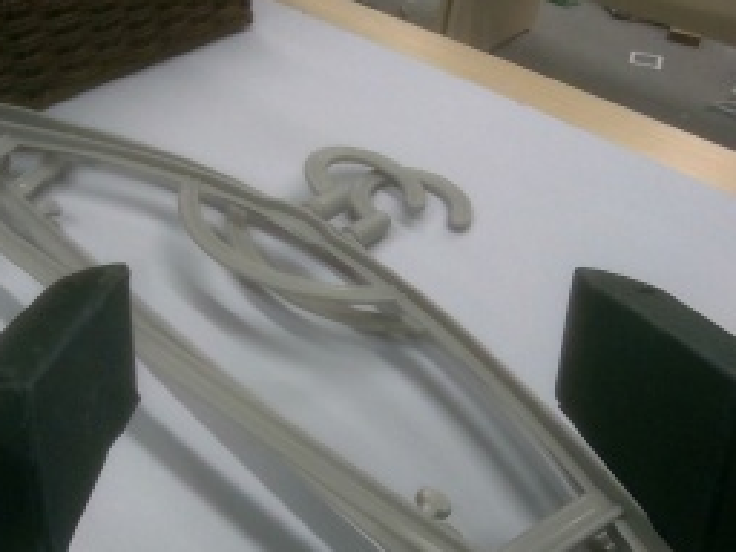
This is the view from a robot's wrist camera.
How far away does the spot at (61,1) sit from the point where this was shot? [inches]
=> Somewhere near 13.4 inches.
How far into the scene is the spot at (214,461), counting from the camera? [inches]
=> The spot at (214,461) sits about 8.5 inches away.
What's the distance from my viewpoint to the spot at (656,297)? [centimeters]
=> 9.4 centimeters, roughly.
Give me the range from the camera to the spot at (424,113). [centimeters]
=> 40.6 centimeters, roughly.
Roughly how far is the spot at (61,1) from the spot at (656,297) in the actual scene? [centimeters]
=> Around 36.7 centimeters.
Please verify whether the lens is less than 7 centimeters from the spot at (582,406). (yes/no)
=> No
